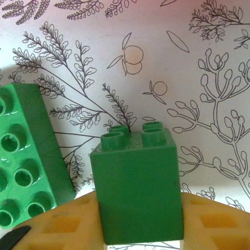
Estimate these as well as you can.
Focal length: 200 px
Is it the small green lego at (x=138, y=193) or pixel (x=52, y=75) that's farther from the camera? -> pixel (x=52, y=75)
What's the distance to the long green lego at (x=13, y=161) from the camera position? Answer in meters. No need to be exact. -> 0.09 m
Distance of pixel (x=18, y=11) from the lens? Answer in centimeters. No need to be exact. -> 10 cm
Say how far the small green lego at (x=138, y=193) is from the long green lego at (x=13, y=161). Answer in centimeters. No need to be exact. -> 6 cm
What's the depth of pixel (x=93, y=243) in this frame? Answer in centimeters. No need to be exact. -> 7 cm
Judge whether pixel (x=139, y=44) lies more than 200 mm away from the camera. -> no
